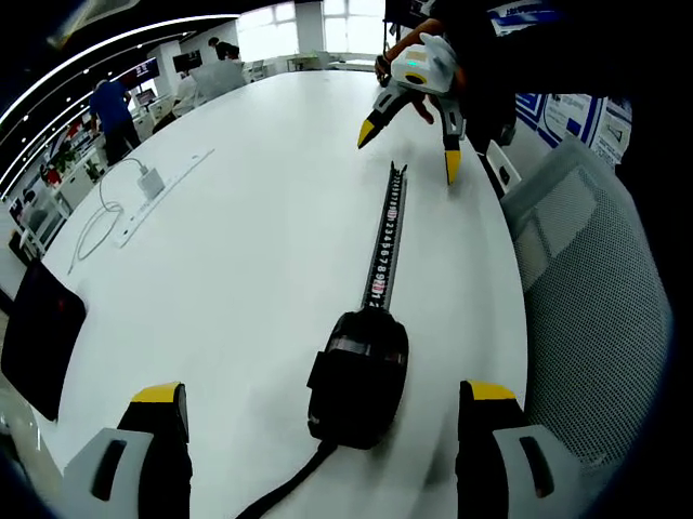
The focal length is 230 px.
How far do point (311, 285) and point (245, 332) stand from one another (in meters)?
0.08

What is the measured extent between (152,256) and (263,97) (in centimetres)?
80.7

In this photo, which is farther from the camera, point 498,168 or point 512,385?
point 498,168

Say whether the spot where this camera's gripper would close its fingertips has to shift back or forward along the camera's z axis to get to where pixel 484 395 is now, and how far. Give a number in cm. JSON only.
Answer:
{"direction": "back", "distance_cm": 4.0}

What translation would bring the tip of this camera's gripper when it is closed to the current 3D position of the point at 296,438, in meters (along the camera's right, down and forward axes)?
(-0.033, 0.069, 0.030)

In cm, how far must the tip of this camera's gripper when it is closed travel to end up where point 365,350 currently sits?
2.9

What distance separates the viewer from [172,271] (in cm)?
23.2

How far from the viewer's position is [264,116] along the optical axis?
52.2cm

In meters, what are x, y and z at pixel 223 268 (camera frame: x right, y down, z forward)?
(-0.122, -0.007, 0.233)

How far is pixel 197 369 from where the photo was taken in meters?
0.17

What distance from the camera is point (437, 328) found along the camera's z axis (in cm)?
19.3

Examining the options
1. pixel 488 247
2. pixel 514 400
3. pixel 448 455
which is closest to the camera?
pixel 514 400

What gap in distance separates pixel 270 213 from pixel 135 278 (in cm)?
21.3

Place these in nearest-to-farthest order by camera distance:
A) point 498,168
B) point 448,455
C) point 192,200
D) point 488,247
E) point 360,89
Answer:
point 448,455, point 488,247, point 192,200, point 498,168, point 360,89

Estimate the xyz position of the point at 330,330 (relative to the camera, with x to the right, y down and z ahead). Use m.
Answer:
(-0.003, 0.048, 0.196)

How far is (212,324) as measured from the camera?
0.20 m

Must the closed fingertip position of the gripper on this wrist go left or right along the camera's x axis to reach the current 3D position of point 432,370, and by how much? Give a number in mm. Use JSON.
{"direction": "right", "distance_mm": 80}

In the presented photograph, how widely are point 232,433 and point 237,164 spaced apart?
40.6cm

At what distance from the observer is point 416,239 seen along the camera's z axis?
0.25m

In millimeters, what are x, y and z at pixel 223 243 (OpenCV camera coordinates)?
(-133, -37, 253)

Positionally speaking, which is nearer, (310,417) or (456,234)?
(310,417)

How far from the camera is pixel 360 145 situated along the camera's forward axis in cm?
31.3

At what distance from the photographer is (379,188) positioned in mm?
302

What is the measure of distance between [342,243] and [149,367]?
0.826ft

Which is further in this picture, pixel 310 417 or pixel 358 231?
pixel 358 231

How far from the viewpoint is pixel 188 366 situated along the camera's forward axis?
0.17m

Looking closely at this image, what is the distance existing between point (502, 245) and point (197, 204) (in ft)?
1.46
